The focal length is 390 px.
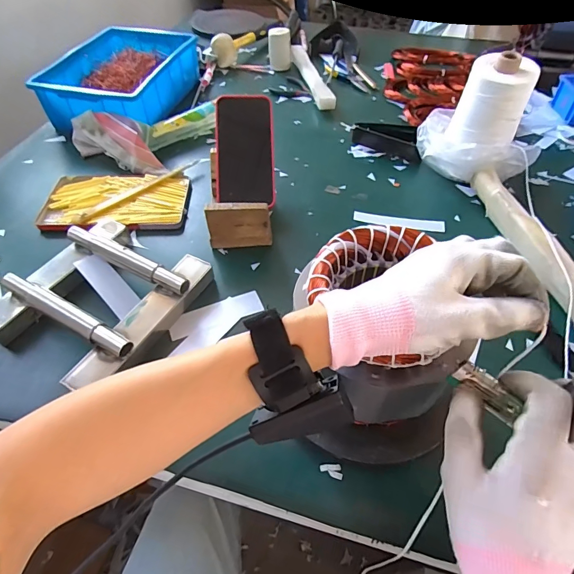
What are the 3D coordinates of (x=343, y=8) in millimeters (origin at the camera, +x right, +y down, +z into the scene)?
(342, -1692, 2371)

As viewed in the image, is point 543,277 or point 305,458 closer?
point 305,458

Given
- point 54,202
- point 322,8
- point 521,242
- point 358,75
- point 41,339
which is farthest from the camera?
point 322,8

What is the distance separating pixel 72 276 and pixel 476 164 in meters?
0.57

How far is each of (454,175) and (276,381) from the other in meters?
0.51

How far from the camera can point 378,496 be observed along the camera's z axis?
1.136 ft

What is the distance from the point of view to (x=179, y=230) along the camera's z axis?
0.55 metres

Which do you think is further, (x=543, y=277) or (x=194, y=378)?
(x=543, y=277)

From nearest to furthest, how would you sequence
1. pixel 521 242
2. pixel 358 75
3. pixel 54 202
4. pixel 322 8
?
pixel 521 242
pixel 54 202
pixel 358 75
pixel 322 8

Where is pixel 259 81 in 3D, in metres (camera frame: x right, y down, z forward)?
(-0.058, -0.437, 0.831)

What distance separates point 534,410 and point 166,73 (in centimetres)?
75.9

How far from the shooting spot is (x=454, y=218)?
0.57 meters

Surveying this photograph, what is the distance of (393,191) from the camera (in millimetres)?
611

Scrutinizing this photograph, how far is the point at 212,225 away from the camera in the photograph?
50.4 centimetres

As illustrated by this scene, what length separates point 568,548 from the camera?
0.21 m

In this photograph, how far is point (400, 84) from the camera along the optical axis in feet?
2.63

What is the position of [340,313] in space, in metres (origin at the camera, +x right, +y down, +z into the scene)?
(0.031, 0.015, 0.230)

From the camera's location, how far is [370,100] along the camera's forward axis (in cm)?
78.2

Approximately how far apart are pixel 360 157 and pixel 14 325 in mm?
552

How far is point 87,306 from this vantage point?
1.511ft

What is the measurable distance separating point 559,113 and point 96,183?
0.82 meters

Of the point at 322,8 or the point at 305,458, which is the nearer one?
the point at 305,458

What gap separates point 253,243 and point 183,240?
0.10m
